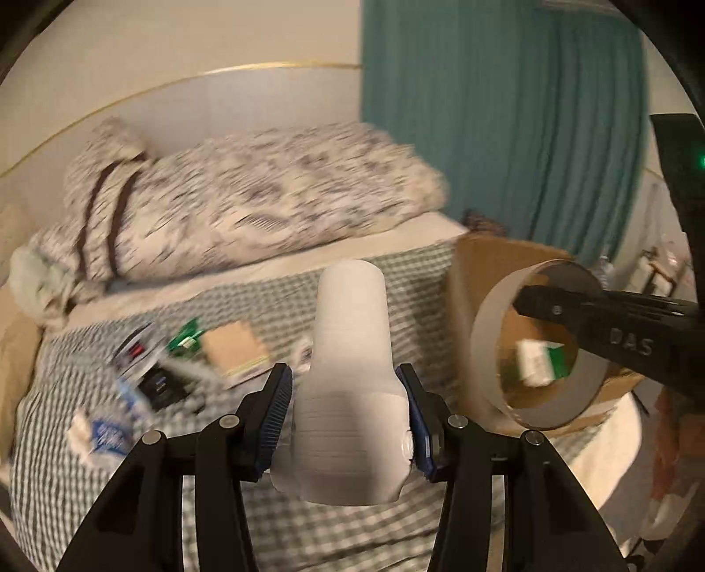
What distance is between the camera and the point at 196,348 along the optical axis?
1.283 ft

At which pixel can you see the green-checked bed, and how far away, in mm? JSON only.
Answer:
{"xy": [282, 519], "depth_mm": 211}

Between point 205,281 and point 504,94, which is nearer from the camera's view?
point 205,281

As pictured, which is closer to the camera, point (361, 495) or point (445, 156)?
point (361, 495)

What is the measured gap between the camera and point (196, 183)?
511 mm

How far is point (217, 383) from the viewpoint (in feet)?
1.140

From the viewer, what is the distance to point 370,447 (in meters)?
0.074

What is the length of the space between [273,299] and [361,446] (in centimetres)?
44.0

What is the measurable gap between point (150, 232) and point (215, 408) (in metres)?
0.373

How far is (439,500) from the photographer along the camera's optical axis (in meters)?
0.227

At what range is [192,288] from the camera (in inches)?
20.58

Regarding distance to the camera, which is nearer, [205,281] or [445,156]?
[205,281]

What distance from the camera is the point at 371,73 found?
0.990 metres

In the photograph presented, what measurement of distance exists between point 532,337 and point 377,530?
39.8cm

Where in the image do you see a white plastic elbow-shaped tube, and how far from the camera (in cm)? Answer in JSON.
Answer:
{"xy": [350, 379], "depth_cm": 8.6}

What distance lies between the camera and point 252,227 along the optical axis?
0.526 metres

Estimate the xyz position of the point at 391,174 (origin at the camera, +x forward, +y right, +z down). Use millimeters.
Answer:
(713, 138, -361)

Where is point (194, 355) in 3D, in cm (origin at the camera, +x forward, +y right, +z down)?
(38.5, -23.9, 8.7)

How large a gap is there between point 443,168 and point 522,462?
1.754 meters
